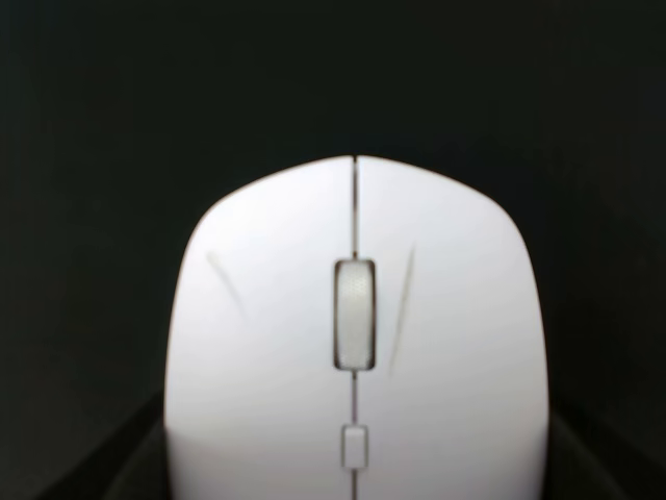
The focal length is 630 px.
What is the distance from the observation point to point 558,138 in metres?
0.133

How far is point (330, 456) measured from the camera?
103 mm

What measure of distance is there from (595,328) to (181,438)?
0.089 m

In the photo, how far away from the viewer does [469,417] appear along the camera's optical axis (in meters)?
0.104

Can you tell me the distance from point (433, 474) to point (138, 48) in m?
0.099

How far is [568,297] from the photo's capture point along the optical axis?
0.449 ft

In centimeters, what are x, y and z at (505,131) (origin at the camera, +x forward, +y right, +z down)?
(13.3, 3.5, -2.5)

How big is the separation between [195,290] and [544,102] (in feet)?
0.266

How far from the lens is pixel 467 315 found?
0.105m

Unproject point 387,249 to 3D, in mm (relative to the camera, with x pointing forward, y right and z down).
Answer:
(106, 9, 0)

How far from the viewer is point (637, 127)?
134 mm

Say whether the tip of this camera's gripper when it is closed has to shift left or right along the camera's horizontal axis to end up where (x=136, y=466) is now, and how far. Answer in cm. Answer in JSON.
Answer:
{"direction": "left", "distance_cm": 3.4}

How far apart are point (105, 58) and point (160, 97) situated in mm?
13

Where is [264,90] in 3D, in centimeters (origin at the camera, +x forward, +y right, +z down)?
(13.1, -1.5, -3.3)

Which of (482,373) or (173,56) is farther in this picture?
(173,56)

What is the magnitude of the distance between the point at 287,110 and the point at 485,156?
4.2cm

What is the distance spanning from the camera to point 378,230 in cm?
10.6

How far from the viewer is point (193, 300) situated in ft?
0.352

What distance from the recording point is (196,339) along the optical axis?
106mm

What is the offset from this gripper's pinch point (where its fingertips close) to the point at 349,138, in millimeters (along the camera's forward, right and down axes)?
(11, 0, -53)

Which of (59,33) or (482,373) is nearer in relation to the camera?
(482,373)

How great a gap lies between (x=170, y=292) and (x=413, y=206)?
6.0 cm

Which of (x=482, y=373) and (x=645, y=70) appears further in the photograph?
(x=645, y=70)

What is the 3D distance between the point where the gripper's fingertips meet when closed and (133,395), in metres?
0.051
